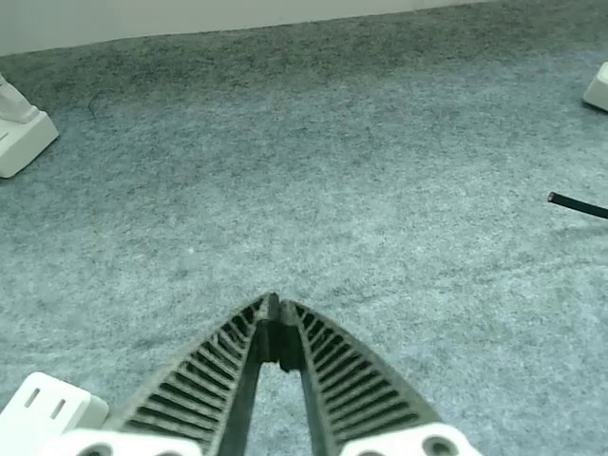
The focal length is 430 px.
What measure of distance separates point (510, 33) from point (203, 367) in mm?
415

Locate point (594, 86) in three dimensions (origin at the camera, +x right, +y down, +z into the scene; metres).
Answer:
(0.200, -0.102, 0.308)

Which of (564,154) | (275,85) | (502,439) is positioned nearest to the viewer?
(502,439)

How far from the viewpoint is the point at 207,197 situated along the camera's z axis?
10.19 inches

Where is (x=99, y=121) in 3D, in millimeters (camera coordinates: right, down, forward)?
(-156, -78, 311)

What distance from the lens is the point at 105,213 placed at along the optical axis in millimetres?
252

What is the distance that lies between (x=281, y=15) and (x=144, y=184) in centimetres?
22.7

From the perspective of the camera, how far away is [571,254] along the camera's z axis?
0.226 meters

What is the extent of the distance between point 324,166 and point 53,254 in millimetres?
162

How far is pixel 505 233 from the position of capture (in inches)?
9.29

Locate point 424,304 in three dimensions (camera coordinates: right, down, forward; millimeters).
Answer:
(53, 37, 208)

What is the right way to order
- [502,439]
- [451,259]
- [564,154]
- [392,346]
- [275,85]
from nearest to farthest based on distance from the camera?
[502,439] < [392,346] < [451,259] < [564,154] < [275,85]

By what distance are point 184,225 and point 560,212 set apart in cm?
21.4

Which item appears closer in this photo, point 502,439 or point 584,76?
point 502,439

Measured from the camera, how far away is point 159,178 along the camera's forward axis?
0.271 m

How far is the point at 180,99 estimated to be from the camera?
0.328 meters

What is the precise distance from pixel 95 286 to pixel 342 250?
128mm

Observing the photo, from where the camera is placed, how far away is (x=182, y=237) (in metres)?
0.238

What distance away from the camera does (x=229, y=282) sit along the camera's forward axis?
0.217 metres

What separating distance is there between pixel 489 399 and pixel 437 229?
9.2 centimetres

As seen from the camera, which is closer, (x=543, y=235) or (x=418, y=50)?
(x=543, y=235)

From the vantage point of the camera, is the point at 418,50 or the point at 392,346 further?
the point at 418,50

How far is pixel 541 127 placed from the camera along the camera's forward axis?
0.297 metres
